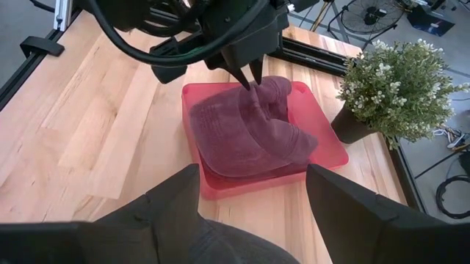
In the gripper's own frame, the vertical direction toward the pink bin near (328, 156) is down.
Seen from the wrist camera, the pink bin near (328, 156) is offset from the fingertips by 15.0 centimetres to the right.
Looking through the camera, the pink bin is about 39.9 centimetres away.
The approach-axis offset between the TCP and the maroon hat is 22.1 centimetres.
